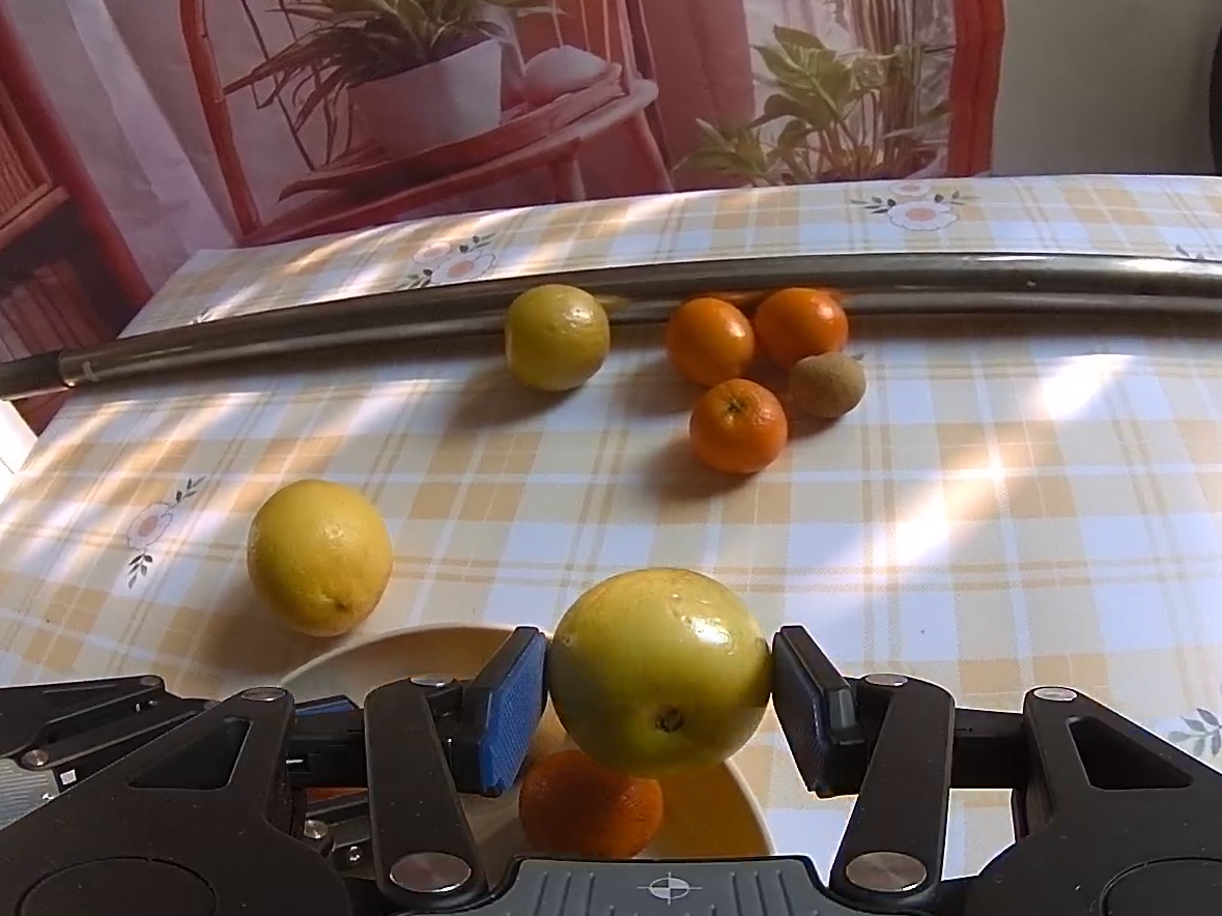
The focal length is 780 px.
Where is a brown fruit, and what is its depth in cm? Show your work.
Position in the image: (825, 388)
Edge pixels: (789, 385), (864, 385)
Size in the image = 864 − 789 = 75 px
Actual size ≈ 3.0 cm
Distance = focal length × actual size ÷ size in the image = 780 × 3.0 ÷ 75 = 31.2 cm
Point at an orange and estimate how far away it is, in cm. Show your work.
Position in the image: (738, 425)
Edge pixels: (689, 426), (787, 426)
Size in the image = 787 − 689 = 98 px
Actual size ≈ 3.6 cm
Distance = focal length × actual size ÷ size in the image = 780 × 3.6 ÷ 98 = 28.7 cm
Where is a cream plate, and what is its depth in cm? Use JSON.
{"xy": [715, 818], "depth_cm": 18.7}
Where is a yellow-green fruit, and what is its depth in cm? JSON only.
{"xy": [318, 546], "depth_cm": 24.6}
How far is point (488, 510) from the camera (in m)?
0.308
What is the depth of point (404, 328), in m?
0.383
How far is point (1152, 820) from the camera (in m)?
0.056
